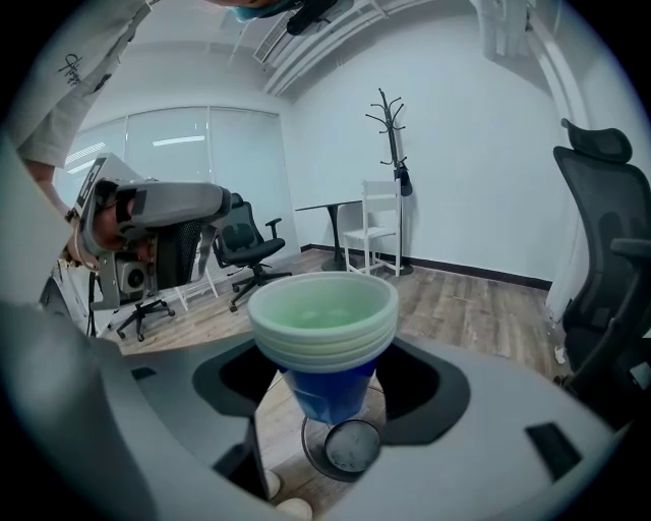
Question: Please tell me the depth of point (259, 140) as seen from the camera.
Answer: About 1.87 m

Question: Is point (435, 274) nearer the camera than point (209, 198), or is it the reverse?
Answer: Point (209, 198)

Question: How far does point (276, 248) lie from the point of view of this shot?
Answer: About 1.17 m

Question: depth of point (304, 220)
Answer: About 2.60 m

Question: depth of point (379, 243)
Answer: About 1.73 m

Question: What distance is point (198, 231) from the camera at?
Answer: About 0.12 m

